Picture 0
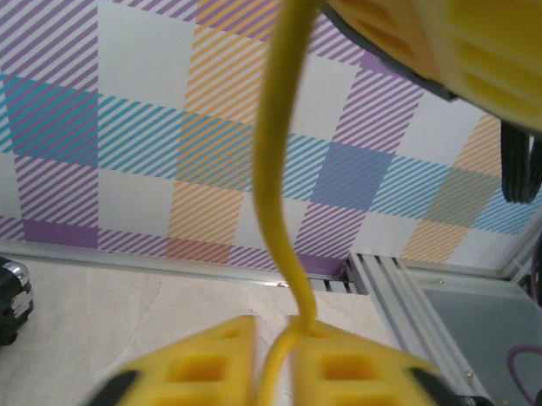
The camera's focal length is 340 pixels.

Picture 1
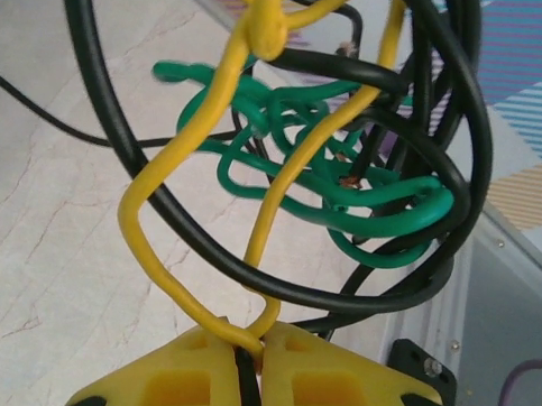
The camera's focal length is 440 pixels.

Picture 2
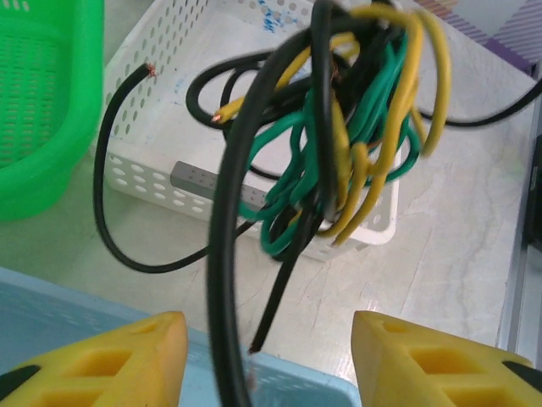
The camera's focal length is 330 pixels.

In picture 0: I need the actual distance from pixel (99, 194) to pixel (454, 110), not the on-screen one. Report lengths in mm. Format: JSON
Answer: {"estimate_mm": 441}
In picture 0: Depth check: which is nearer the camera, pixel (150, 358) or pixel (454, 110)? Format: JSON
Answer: {"estimate": "pixel (150, 358)"}
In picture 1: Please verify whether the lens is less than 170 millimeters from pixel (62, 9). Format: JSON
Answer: {"estimate": false}
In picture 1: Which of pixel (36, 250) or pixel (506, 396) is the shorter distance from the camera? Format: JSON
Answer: {"estimate": "pixel (36, 250)"}
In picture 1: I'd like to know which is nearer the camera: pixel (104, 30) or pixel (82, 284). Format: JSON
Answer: {"estimate": "pixel (82, 284)"}
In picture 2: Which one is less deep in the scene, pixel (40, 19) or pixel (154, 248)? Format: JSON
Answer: {"estimate": "pixel (154, 248)"}
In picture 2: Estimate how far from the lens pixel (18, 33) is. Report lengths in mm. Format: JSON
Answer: {"estimate_mm": 297}
